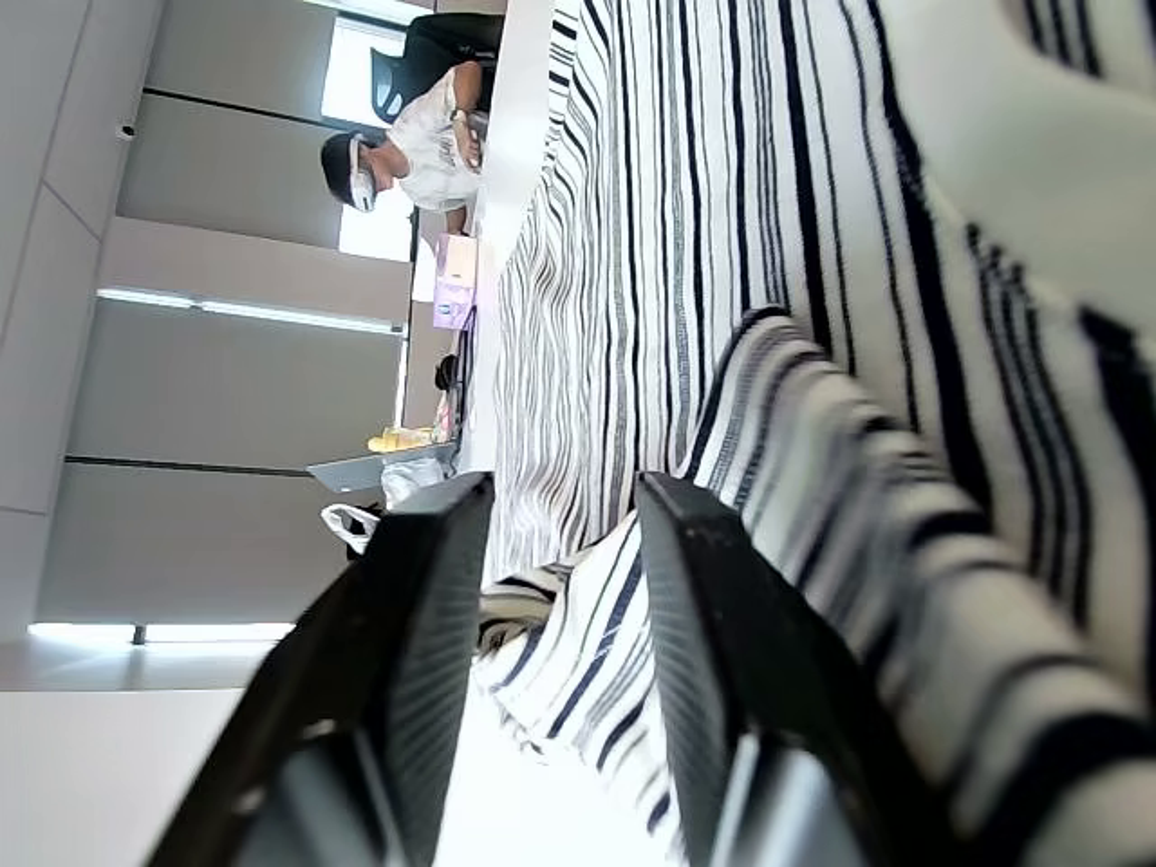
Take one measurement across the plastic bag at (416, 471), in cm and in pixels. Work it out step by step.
Actual size ≈ 10.5 cm
Opposite edges: (383, 490), (435, 461)
Size in pixels = √((435 − 383)² + (490 − 461)²) = 60 px
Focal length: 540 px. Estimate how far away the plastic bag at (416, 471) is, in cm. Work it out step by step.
Depth = focal length × actual size ÷ size in pixels = 540 × 10.5 ÷ 60 = 94.5 cm
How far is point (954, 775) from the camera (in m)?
0.069
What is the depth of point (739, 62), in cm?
14.6
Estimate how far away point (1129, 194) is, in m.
0.066
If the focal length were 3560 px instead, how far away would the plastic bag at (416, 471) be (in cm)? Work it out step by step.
Depth = focal length × actual size ÷ size in pixels = 3560 × 10.5 ÷ 60 = 623.0 cm
